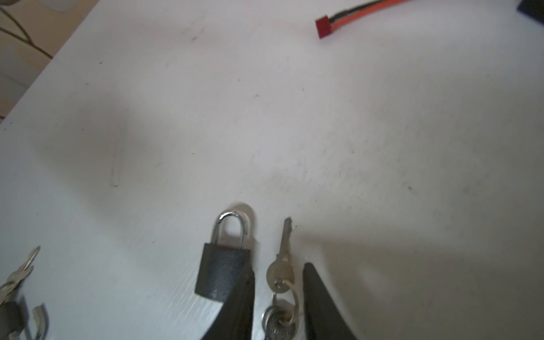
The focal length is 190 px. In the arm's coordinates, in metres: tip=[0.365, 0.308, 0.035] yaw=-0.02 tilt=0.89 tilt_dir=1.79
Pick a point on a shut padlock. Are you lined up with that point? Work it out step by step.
Shut padlock: pixel (224, 268)
Spot straight below the gripper: (289, 268)
Offset right in the image ≈ -0.040 m
Offset up in the image ≈ 0.000 m
Image right, in the arm's axes = (cos(yaw), sin(yaw)) = (cos(-0.02), sin(-0.02)) = (1.000, -0.020)
Image up, in the arm's axes = (-sin(yaw), cos(yaw)) = (0.020, 1.000)
Move = offset right · image right + offset up · image up = -0.040 · (1.000, -0.020) + 0.000 · (0.020, 1.000) = (-0.040, 0.001) m
New position = tip + move = (0.365, 0.308) + (-0.040, 0.001) = (0.325, 0.309) m
Length of the move = √((-0.040)² + 0.001²) = 0.040 m
Lined up (within 0.02 m)? 0.040 ≥ 0.02, so no
